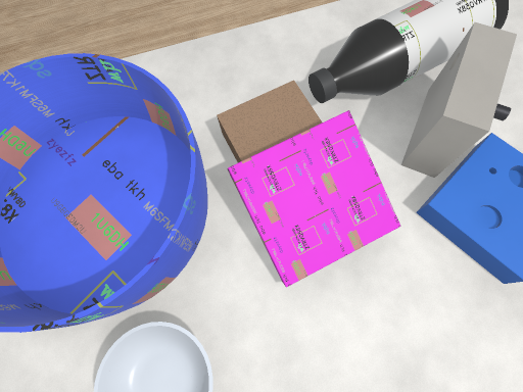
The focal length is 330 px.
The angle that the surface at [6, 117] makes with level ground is 86 deg.
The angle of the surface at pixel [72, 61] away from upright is 3 deg.
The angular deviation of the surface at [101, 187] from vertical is 90 deg.
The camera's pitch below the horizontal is 71 deg.
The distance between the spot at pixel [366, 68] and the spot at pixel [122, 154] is 25.0 cm.
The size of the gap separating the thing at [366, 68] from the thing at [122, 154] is 12.6 cm.
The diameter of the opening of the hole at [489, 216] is 2.1 cm.
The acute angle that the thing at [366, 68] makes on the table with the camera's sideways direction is 29 deg.
